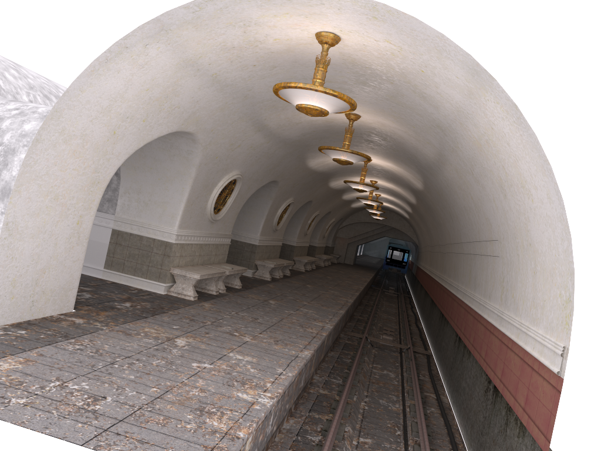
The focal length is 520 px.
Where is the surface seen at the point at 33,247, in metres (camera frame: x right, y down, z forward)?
(-3.07, 0.25, 5.98)

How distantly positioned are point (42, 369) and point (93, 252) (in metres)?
5.58

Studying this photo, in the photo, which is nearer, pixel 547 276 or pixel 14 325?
pixel 547 276

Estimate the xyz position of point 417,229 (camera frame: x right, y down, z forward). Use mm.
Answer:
(6313, 206, 28064)

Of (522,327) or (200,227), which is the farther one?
(200,227)

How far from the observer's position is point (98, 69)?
5.48m

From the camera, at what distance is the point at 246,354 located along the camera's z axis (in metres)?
6.74

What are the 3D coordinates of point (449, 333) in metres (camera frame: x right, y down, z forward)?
(3.63, 2.62, 12.65)

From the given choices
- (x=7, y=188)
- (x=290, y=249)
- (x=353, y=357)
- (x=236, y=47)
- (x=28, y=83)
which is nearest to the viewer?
(x=236, y=47)

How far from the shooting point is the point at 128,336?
6394 mm

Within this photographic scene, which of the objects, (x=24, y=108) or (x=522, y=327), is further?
(x=24, y=108)

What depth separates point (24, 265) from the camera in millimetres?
5897

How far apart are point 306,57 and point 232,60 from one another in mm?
990

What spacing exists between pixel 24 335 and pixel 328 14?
15.4ft

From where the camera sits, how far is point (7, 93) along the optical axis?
9253mm

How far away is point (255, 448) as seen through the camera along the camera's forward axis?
4751 millimetres

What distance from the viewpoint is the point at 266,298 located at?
39.1ft

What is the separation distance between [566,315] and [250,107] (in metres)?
5.81

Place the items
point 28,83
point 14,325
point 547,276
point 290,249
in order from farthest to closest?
point 290,249 > point 28,83 > point 14,325 > point 547,276

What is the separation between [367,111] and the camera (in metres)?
9.19

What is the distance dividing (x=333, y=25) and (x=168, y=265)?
18.6 ft

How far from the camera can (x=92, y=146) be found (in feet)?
20.9

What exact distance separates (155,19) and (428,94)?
3.38 meters
